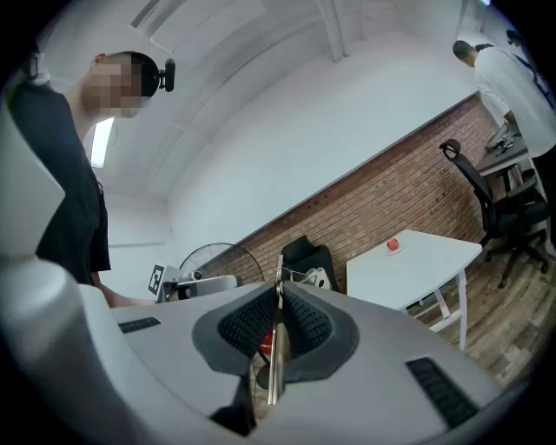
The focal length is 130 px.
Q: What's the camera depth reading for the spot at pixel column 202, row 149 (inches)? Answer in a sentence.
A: The camera is 72.1 in from the spot at pixel column 202, row 149.
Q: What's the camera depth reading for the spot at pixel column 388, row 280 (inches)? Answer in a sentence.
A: The camera is 19.9 in from the spot at pixel column 388, row 280.
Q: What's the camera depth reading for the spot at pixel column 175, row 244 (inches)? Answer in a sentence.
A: The camera is 89.2 in from the spot at pixel column 175, row 244.
